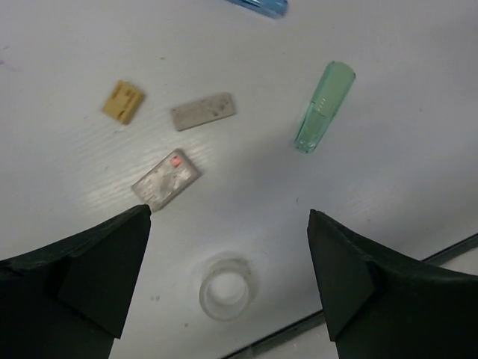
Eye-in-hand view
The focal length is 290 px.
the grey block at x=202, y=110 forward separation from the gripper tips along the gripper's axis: 5.1 inches
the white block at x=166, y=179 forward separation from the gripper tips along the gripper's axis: 3.2 inches
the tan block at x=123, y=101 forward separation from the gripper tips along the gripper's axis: 5.1 inches
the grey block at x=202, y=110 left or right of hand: left
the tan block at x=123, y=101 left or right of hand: left
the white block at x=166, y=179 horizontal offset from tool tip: left 2.3 inches
